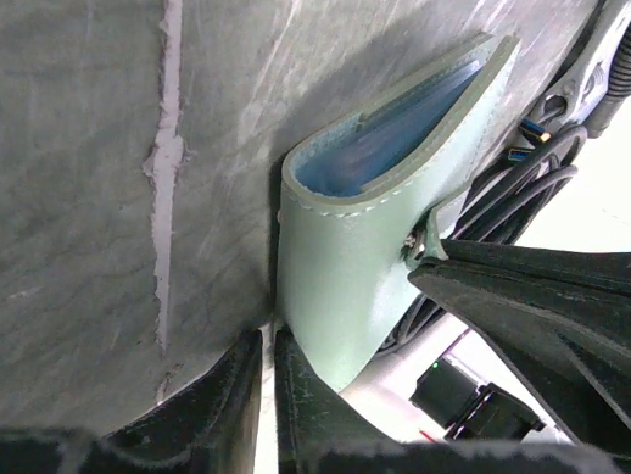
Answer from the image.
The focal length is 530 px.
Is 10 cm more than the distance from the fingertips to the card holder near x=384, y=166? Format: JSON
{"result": true}
